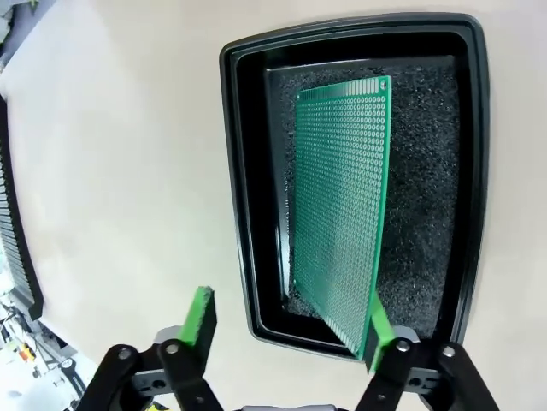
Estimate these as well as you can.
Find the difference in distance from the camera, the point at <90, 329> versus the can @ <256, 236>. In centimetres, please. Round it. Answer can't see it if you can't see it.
can't see it

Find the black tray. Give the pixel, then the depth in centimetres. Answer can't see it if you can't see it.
<243, 171>, 17 cm

